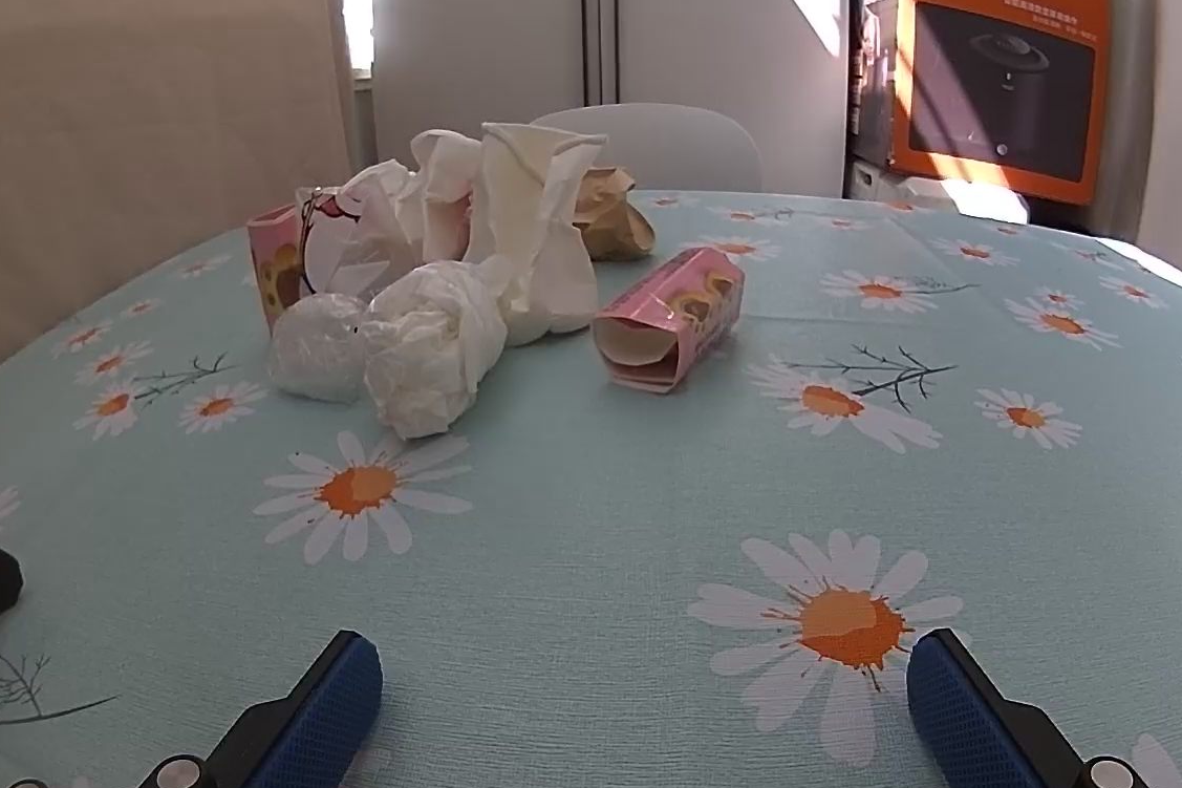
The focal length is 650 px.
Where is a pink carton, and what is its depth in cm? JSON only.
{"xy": [671, 328], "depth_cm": 20.1}
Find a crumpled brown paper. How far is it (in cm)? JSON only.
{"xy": [611, 213], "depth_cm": 31.8}
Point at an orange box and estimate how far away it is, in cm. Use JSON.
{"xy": [1000, 66], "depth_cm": 80.7}
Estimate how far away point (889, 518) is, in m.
0.16
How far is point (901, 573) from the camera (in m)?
0.14
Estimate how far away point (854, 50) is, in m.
1.05
